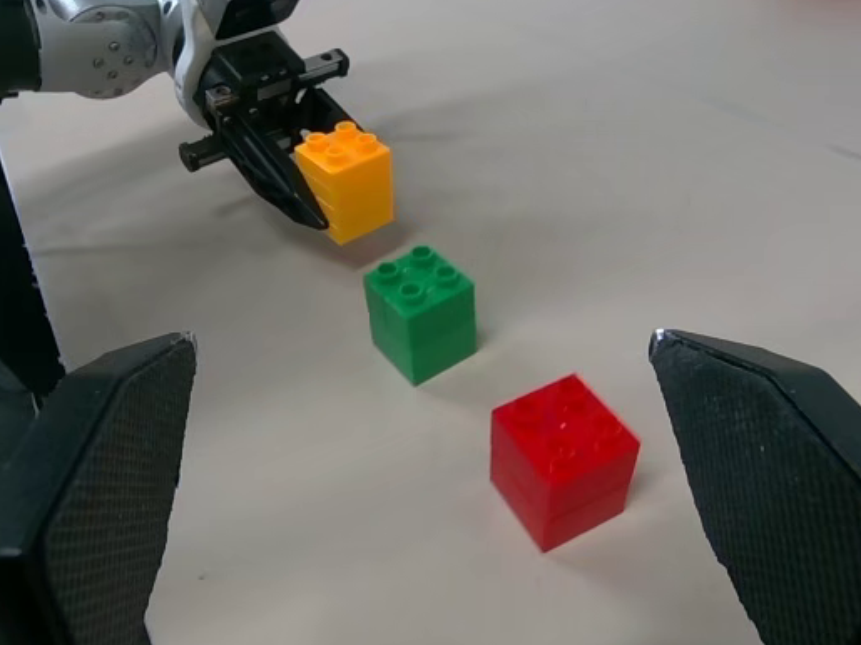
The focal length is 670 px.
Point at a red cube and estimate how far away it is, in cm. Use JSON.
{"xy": [564, 453], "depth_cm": 18.0}
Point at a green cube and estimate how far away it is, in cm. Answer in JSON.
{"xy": [420, 298], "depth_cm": 23.4}
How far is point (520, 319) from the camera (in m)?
0.272
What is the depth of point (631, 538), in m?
0.194
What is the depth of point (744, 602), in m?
0.078
